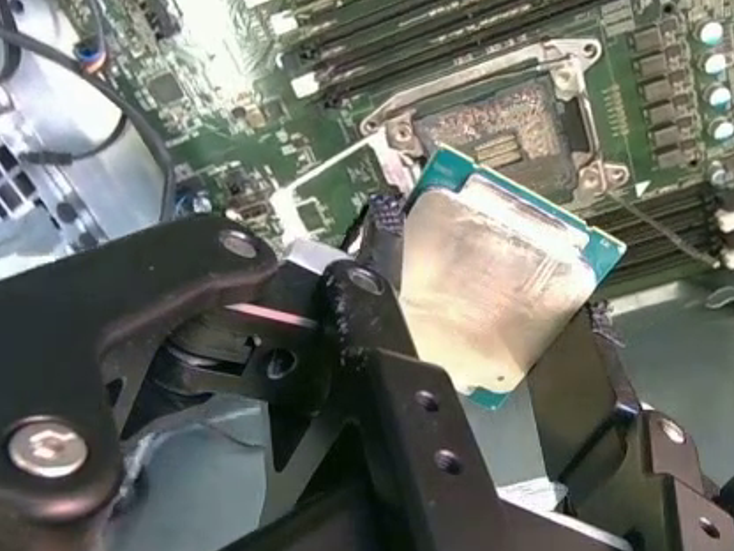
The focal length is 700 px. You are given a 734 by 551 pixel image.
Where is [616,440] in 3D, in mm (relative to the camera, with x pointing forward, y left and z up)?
(115, -43, -28)

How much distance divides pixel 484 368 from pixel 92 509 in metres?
0.11

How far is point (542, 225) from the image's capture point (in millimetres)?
139

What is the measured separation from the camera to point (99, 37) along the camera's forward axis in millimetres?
283

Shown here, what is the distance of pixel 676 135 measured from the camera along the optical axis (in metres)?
0.29

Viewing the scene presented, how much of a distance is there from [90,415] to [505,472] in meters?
0.23

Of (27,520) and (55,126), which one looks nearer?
(27,520)

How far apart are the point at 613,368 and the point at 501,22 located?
0.613 ft

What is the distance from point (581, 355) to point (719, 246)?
0.20 metres

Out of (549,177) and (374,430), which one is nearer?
(374,430)

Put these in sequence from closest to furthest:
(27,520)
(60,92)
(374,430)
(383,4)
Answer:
(27,520) → (374,430) → (383,4) → (60,92)

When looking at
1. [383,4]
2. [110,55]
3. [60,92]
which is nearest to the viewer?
[383,4]

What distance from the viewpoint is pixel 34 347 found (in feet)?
0.24

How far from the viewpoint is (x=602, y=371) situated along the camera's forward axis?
5.01 inches

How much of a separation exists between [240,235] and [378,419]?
4.1 cm

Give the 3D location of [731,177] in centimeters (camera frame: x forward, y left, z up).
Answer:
(29.7, -16.0, 4.3)

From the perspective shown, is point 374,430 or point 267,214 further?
point 267,214

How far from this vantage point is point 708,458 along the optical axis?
0.24 metres

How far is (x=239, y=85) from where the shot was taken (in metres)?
0.30

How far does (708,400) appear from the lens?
26.3cm

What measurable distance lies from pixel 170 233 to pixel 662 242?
10.63 inches

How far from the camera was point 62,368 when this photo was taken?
0.07 metres

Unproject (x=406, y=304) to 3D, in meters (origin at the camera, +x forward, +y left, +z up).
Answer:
(0.149, -0.009, -0.006)
